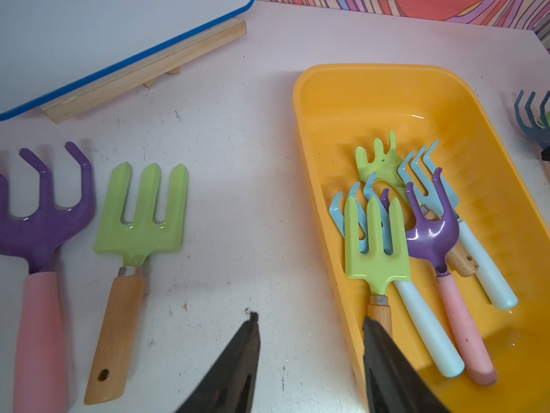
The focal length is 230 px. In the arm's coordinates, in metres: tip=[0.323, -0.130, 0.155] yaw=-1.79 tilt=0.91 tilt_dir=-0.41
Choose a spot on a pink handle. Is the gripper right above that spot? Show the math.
Pink handle: at (472, 349)
Going straight down, the gripper lands at: (275, 321)
Offset right in the picture ≈ 0.197 m
Offset up in the picture ≈ -0.025 m
Picture right, in the arm's axes = (cos(yaw), sin(yaw)) = (cos(-1.79), sin(-1.79)) = (-0.217, -0.976)
Picture up, in the arm's axes = (-sin(yaw), cos(yaw)) = (0.976, -0.217)
Move = offset right * picture right + offset up * picture up = 0.197 * (-0.217, -0.976) + (-0.025) * (0.976, -0.217) = (-0.067, -0.187) m
Goal = tip + move = (0.323, -0.130) + (-0.067, -0.187) = (0.256, -0.317) m
Distance to move = sqrt((-0.067)^2 + (-0.187)^2) = 0.199 m
Lined up (within 0.02 m)? 0.199 >= 0.02, so no
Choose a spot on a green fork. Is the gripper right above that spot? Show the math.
Green fork: at (142, 237)
Going straight down, the gripper lands at: (275, 321)
Offset right in the picture ≈ -0.128 m
Offset up in the picture ≈ 0.067 m
Picture right, in the arm's axes = (cos(yaw), sin(yaw)) = (cos(-1.79), sin(-1.79)) = (-0.217, -0.976)
Picture up, in the arm's axes = (-sin(yaw), cos(yaw)) = (0.976, -0.217)
Move = offset right * picture right + offset up * picture up = -0.128 * (-0.217, -0.976) + 0.067 * (0.976, -0.217) = (0.093, 0.110) m
Goal = tip + move = (0.323, -0.130) + (0.093, 0.110) = (0.416, -0.020) m
Distance to move = sqrt(0.093^2 + 0.110^2) = 0.144 m
Lined up (within 0.02 m)? 0.144 >= 0.02, so no
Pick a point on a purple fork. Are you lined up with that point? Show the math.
Purple fork: at (36, 357)
Going straight down, the gripper lands at: (275, 321)
Offset right in the picture ≈ -0.169 m
Offset up in the picture ≈ -0.020 m
Picture right, in the arm's axes = (cos(yaw), sin(yaw)) = (cos(-1.79), sin(-1.79)) = (-0.217, -0.976)
Picture up, in the arm's axes = (-sin(yaw), cos(yaw)) = (0.976, -0.217)
Move = offset right * picture right + offset up * picture up = -0.169 * (-0.217, -0.976) + (-0.020) * (0.976, -0.217) = (0.017, 0.169) m
Goal = tip + move = (0.323, -0.130) + (0.017, 0.169) = (0.340, 0.039) m
Distance to move = sqrt(0.017^2 + 0.169^2) = 0.170 m
Lined up (within 0.02 m)? 0.170 >= 0.02, so no
